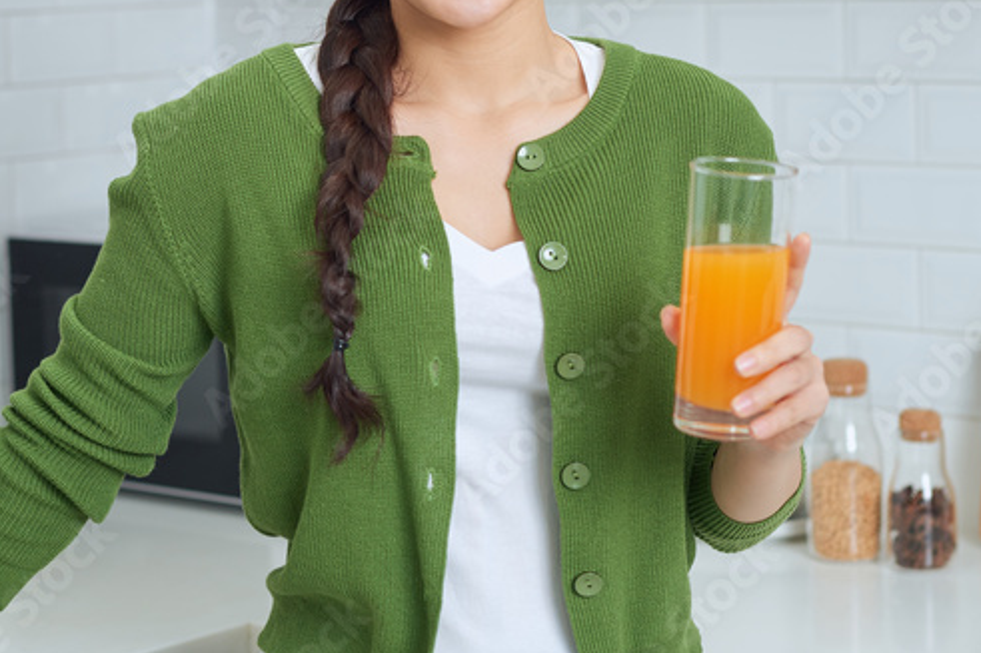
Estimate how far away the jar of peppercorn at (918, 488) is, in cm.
207.2
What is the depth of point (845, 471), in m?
2.13
